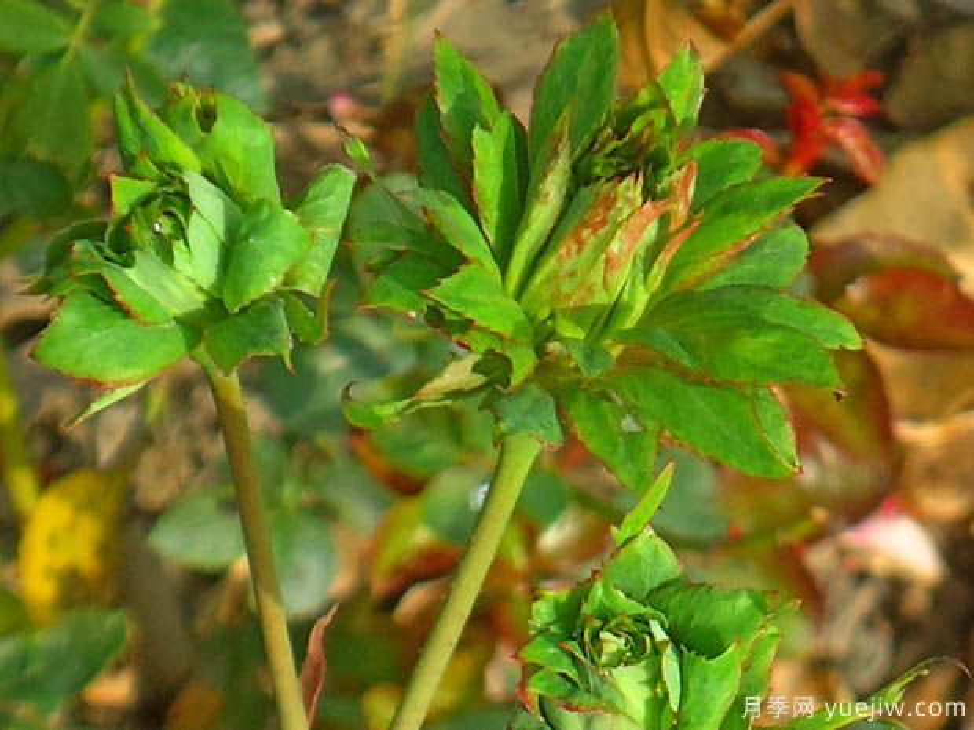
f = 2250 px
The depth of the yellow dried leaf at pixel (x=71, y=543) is 43.9cm.
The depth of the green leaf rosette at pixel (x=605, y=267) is 26.9cm.
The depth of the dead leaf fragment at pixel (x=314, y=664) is 30.6cm.
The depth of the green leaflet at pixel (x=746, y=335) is 26.9cm.
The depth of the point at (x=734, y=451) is 27.0cm.
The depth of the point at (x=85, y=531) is 44.2cm.
